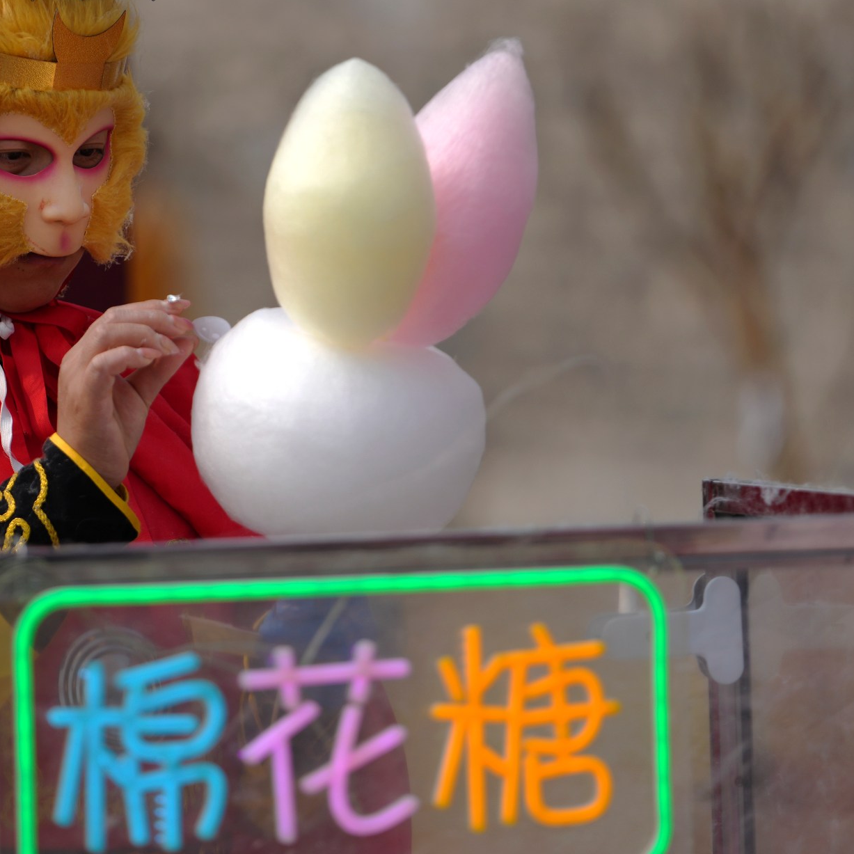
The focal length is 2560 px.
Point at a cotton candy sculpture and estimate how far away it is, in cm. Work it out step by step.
Position in the image: (372, 305)
Edges: (293, 534), (500, 41)
Span in the image = √((500 - 293)² + (534 - 41)²) = 535 px
True span ≈ 36.6 cm
Distance from the camera = focal length · true span / span in the image = 2560 · 36.6 / 535 = 175.1 cm
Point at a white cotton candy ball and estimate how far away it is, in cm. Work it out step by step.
Position in the image: (335, 433)
Edges: (197, 408), (478, 455)
Span in the image = √((478 - 197)² + (455 - 408)²) = 285 px
True span ≈ 19.7 cm
Distance from the camera = focal length · true span / span in the image = 2560 · 19.7 / 285 = 177.0 cm
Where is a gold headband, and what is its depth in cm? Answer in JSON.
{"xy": [20, 69], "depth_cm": 208.8}
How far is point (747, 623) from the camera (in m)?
1.752
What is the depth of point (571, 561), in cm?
165.0
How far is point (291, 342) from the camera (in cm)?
177.7
